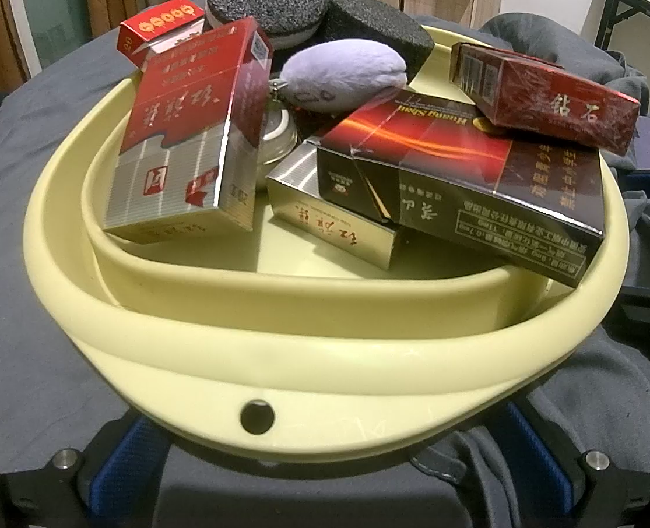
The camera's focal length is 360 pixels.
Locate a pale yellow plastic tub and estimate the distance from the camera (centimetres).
(276, 352), 7.4 centimeters
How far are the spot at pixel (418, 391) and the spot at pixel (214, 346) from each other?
My estimate is 4.6 centimeters.
